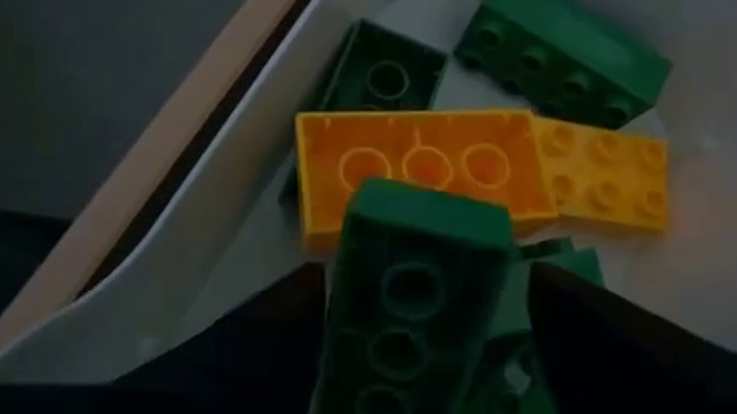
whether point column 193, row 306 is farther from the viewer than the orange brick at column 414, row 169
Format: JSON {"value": true}
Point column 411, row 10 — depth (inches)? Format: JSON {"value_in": 7.1}
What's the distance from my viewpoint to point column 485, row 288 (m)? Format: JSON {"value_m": 0.090}
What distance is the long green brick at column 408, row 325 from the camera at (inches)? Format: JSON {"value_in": 3.7}
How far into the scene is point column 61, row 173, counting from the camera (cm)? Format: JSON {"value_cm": 97.1}
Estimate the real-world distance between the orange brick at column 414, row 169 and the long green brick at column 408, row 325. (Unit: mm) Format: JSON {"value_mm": 45}
